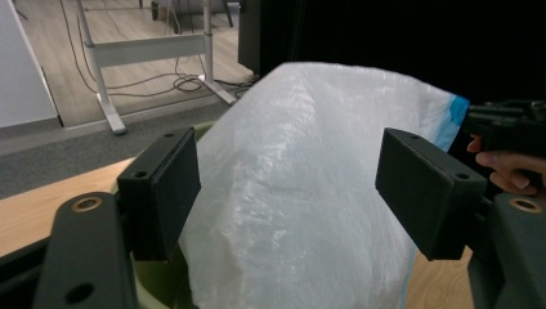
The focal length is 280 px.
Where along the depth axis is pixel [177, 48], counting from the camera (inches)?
73.4in.
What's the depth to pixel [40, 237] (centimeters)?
38.3cm.
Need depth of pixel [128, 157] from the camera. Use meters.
1.433m.
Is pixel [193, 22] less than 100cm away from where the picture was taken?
No.
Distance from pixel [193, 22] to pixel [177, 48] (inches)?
49.1in.
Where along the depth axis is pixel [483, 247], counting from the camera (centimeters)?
6.8cm.
